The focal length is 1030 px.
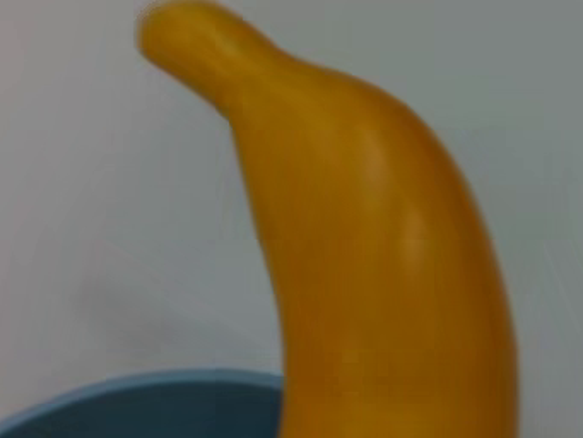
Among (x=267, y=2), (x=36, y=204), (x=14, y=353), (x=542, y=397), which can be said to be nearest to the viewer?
(x=542, y=397)

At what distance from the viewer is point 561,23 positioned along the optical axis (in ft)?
1.210

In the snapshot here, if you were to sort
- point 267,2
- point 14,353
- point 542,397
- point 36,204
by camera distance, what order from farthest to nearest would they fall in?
point 267,2, point 36,204, point 14,353, point 542,397

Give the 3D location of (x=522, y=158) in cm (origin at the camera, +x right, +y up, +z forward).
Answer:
(7.5, 2.0, 33.2)

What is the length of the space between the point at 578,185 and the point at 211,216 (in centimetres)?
11.9

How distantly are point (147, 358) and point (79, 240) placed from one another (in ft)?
0.189

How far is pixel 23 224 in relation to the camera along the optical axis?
1.182 ft

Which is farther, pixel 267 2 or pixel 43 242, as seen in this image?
pixel 267 2

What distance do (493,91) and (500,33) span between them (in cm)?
3.0

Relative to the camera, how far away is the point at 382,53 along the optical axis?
0.379 m

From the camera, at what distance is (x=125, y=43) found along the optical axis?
414 millimetres

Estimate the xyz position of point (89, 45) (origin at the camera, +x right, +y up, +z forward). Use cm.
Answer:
(-8.0, 6.9, 41.8)

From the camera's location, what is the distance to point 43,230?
1.172 ft

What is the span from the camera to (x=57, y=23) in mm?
432

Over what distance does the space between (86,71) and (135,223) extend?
0.286 ft

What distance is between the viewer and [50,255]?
1.144ft

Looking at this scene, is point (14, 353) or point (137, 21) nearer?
point (14, 353)

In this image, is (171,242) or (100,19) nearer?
(171,242)

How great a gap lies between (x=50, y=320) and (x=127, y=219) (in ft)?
0.143

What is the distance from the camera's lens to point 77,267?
13.50 inches

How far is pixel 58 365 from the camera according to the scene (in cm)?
31.8

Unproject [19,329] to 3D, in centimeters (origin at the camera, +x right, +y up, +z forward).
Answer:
(-8.5, -3.5, 33.1)

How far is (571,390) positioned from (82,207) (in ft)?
0.579
